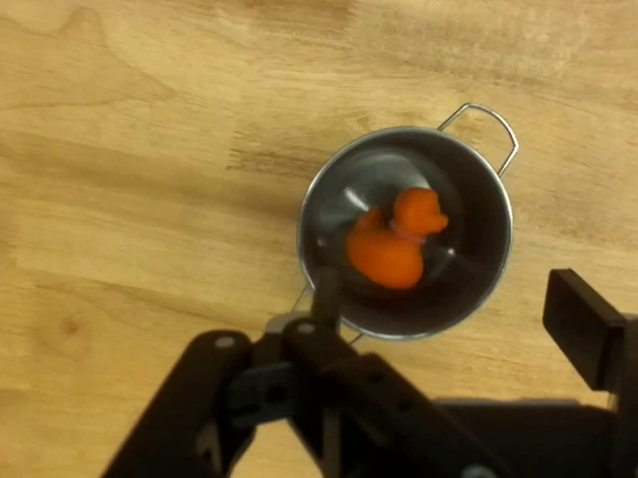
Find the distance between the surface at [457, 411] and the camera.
About 91 millimetres

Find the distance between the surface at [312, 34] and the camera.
About 263 millimetres

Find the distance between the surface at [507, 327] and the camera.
About 288 millimetres

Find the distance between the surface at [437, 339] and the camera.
About 291 millimetres

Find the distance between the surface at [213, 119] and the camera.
About 272 millimetres

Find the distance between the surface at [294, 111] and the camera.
About 270 millimetres

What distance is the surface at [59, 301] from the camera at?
About 295 millimetres

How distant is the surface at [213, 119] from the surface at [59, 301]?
About 140 millimetres

